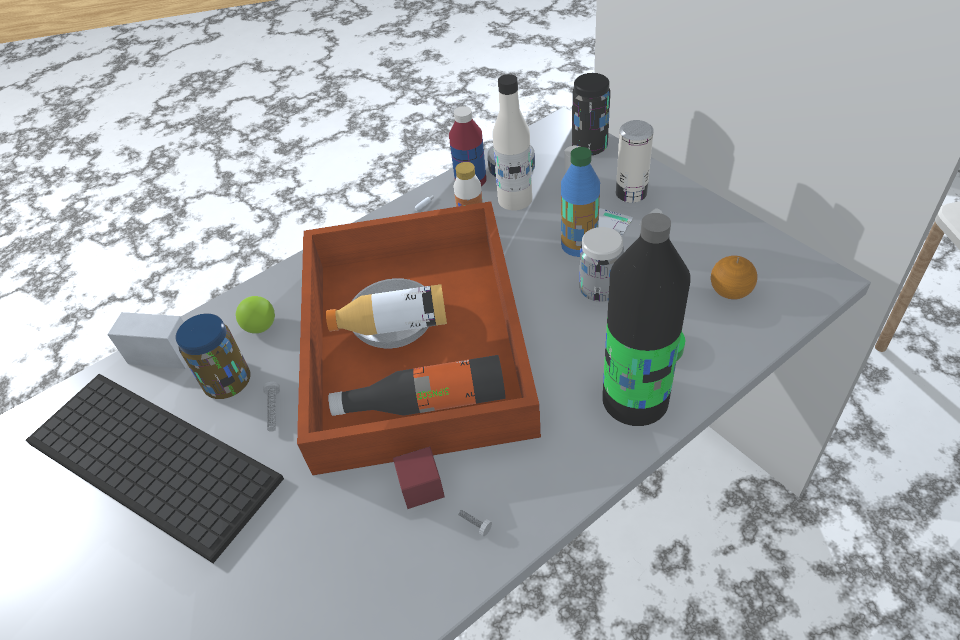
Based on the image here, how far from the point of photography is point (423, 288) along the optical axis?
1042mm

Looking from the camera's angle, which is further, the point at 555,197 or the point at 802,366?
the point at 802,366

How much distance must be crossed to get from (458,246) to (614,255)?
11.27 inches

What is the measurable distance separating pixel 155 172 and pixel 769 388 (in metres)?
2.266

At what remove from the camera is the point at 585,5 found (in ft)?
10.959

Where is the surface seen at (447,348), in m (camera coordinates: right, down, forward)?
(-0.047, 0.041, 1.089)

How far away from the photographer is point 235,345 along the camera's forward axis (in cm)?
103.4

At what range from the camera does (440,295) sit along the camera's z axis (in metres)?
1.030

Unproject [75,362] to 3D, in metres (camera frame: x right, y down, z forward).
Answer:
(-1.167, 0.123, 2.163)

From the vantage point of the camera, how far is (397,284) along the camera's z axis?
1.141 metres

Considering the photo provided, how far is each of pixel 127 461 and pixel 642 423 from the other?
0.679m

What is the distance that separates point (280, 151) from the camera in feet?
9.134

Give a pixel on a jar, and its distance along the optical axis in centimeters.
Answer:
(598, 261), 106.5 centimeters

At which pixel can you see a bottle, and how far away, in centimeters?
[427,389], 97.5 centimeters

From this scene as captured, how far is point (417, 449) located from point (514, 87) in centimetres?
56.0

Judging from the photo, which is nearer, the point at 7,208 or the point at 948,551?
the point at 948,551

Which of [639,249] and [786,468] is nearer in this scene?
[639,249]

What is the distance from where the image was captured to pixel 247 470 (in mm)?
963

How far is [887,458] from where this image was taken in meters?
1.744
